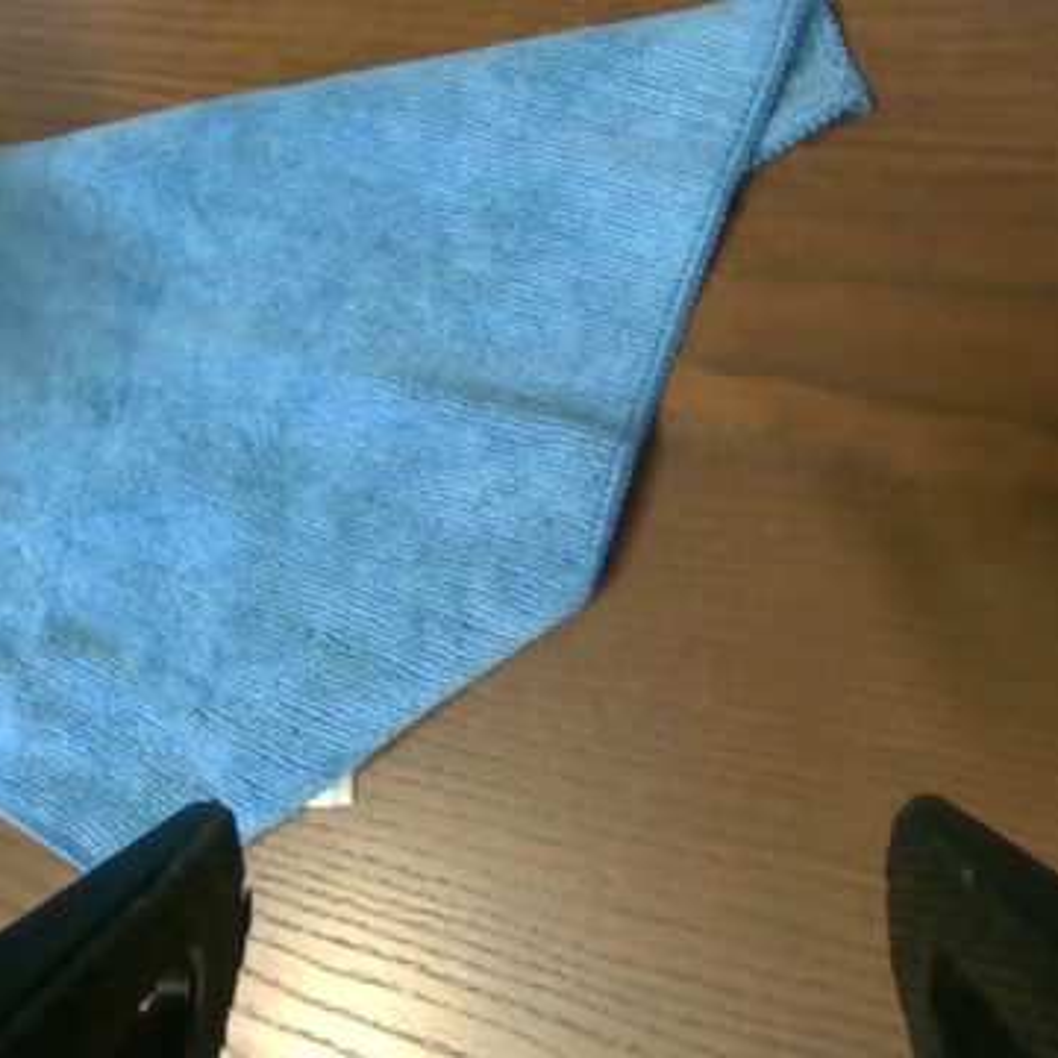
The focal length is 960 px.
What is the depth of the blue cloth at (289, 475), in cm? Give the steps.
Physical size ≈ 19.3 cm
Edge pixels: (218, 102), (346, 769)
Size in the image = √((346 - 218)² + (769 - 102)²) = 679 px
Depth = focal length × physical size / size in the image = 960 × 19.3 / 679 = 27.3 cm
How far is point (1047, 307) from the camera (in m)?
0.219
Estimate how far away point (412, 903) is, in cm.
23.0
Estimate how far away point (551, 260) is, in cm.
24.9
